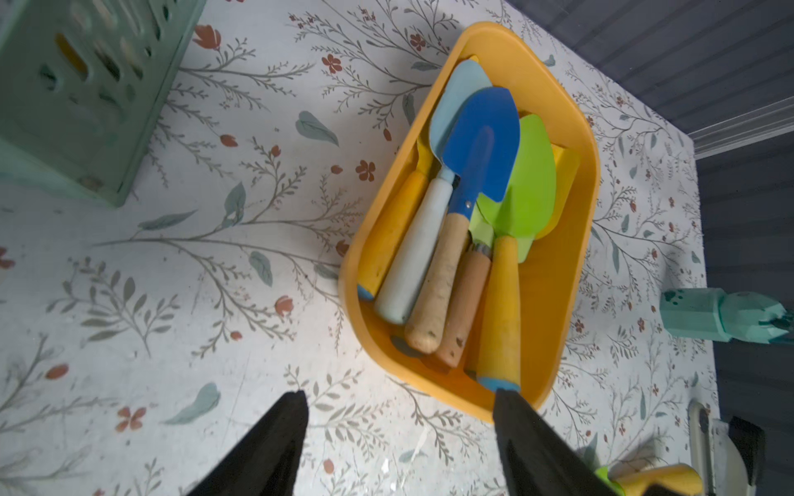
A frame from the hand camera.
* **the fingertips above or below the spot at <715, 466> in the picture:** Above.
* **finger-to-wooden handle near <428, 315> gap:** 7.5 centimeters.
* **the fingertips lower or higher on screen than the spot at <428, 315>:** Lower.
